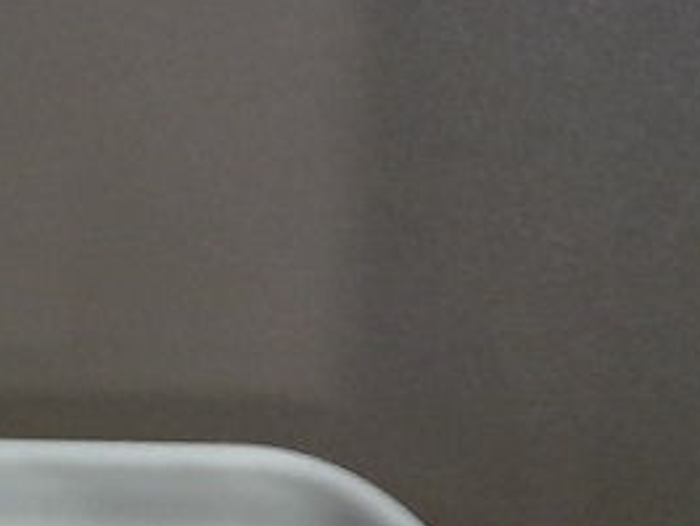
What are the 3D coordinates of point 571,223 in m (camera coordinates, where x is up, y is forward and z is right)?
(0.005, 0.157, 0.028)

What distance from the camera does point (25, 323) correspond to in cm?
17.4

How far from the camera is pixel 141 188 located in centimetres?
17.2

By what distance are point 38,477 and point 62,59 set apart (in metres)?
0.059

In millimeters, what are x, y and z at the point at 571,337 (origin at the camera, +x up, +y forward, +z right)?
(-9, 155, 28)

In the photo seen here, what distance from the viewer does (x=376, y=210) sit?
0.536ft

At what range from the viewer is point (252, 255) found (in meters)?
0.167

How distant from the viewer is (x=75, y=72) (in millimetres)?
176

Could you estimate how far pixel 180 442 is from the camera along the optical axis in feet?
0.544

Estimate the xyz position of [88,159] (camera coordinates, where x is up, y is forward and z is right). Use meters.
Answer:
(0.014, 0.174, -0.037)

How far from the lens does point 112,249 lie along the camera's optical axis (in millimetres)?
172

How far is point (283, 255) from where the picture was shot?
166 millimetres

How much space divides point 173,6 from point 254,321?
0.150 feet

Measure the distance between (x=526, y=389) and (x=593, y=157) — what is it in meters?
0.031

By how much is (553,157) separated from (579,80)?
0.010 m

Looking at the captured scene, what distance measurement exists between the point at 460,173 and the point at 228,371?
41mm

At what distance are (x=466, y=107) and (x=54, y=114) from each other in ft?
0.194

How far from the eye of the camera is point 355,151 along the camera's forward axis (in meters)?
0.165
